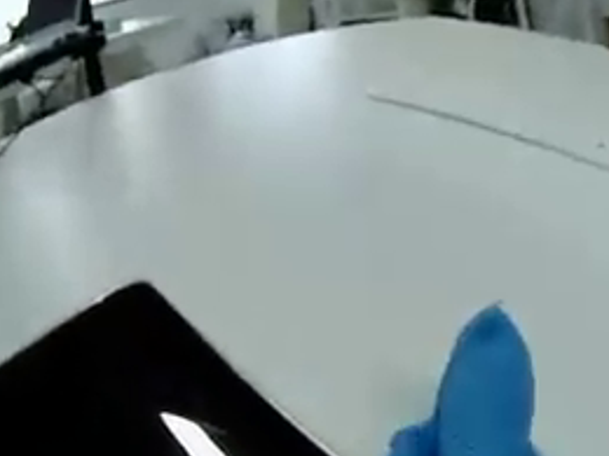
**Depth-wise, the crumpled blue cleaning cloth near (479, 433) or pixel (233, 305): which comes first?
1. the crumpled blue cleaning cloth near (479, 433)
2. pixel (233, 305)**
1

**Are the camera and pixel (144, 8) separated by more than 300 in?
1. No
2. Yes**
1

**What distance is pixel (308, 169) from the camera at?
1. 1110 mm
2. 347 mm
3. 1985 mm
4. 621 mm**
2

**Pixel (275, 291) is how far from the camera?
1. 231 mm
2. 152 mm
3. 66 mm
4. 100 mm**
1

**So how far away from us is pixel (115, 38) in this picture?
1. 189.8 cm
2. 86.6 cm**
1

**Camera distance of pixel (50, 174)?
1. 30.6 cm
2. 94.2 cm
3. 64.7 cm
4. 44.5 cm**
4

